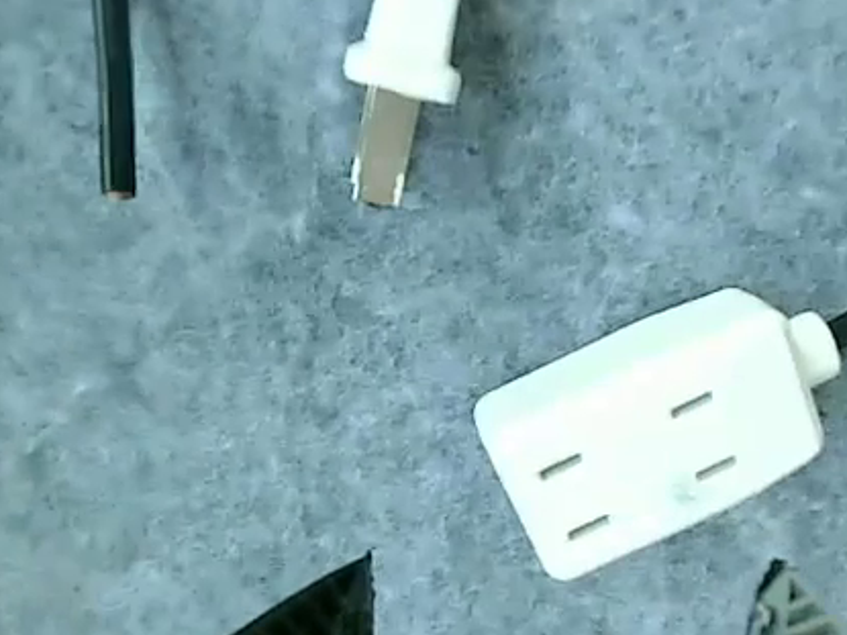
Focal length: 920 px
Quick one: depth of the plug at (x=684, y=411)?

13.9 cm

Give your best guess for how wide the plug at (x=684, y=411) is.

3.2 cm

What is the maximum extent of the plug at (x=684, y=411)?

5.6 cm

